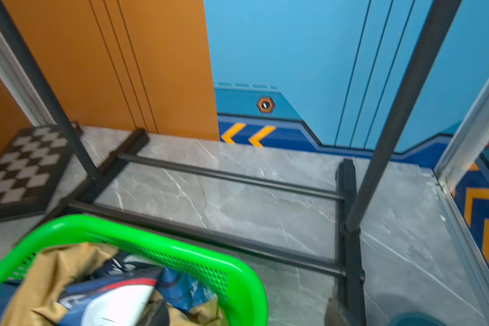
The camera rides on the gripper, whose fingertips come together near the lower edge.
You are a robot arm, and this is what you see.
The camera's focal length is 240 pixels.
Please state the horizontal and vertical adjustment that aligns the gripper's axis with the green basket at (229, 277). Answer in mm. left: 26 mm, down: 176 mm
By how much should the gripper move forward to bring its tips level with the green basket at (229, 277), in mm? about 173 mm
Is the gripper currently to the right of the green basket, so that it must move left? yes
